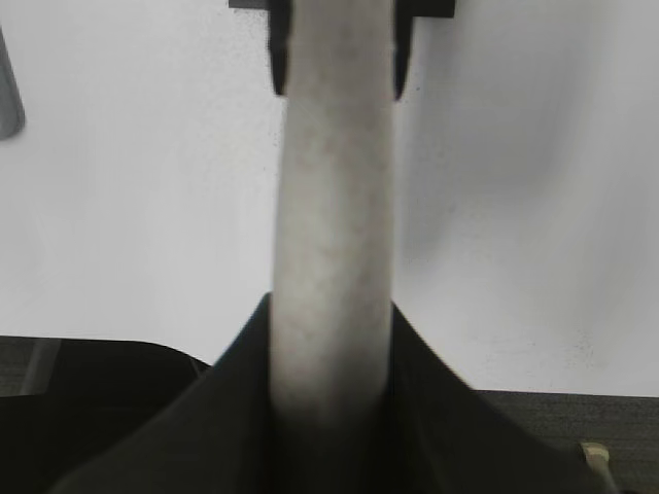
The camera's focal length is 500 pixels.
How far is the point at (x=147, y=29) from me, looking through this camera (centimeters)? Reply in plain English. Somewhere near 18.5 centimeters.
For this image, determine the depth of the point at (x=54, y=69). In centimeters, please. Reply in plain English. It's about 19.4 centimeters away.
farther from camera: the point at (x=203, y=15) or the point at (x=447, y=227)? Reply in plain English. the point at (x=447, y=227)
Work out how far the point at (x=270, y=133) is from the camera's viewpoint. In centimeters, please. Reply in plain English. Estimated at 20.5 centimeters.
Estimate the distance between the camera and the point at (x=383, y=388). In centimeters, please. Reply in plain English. Estimated at 9.0 centimeters.
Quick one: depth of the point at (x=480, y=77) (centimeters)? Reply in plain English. Estimated at 19.0 centimeters.
